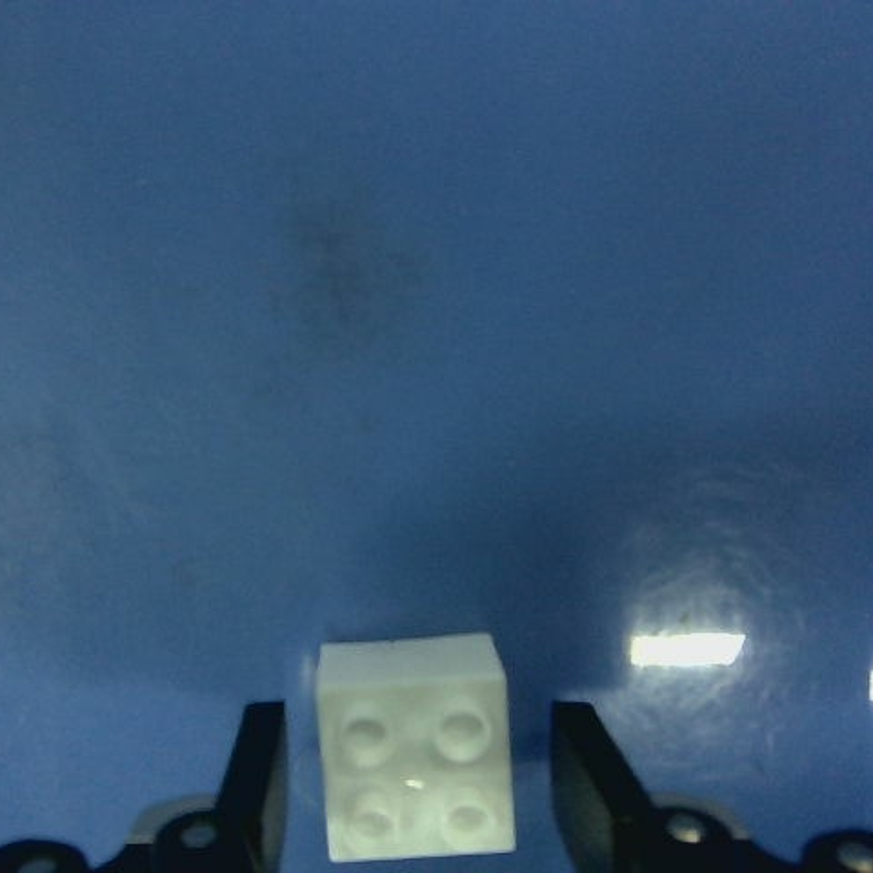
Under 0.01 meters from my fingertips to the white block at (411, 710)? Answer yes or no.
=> no
